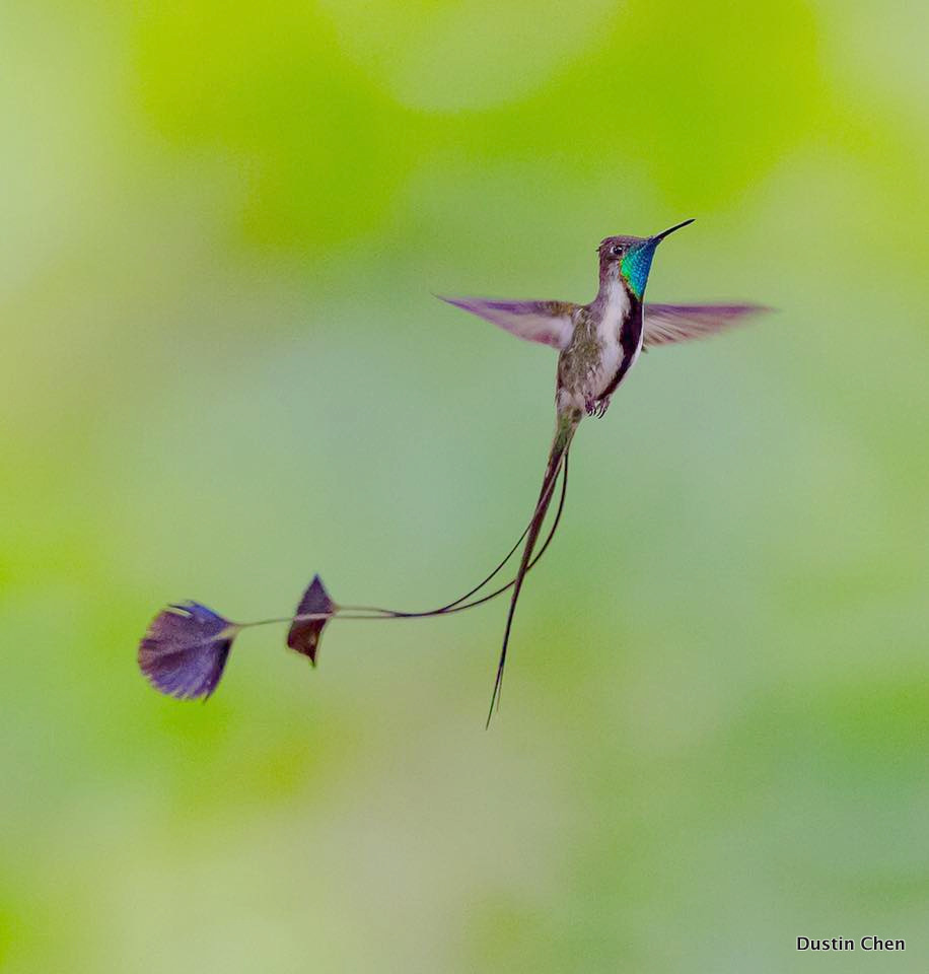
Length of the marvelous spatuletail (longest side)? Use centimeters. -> That's around 17.5 cm.
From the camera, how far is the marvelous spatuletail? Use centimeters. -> Depth: 38.1 cm.
